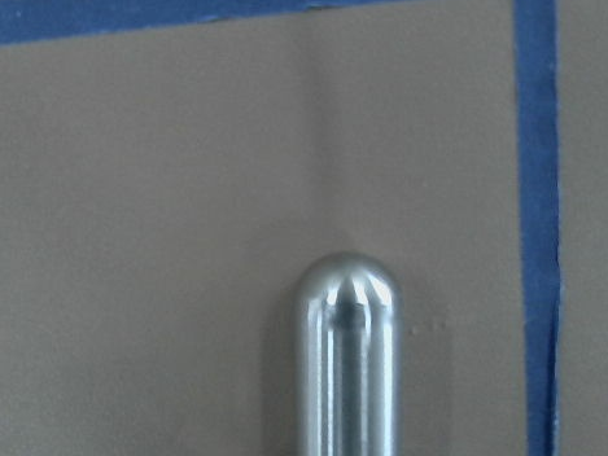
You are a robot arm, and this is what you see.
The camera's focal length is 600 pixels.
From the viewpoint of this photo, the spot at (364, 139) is 14 centimeters away.
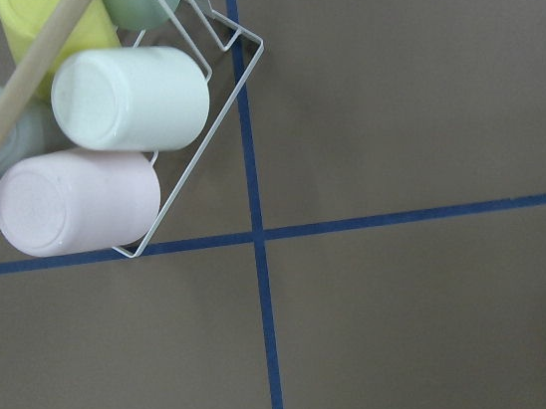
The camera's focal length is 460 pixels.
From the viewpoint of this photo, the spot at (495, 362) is 42 centimeters away.
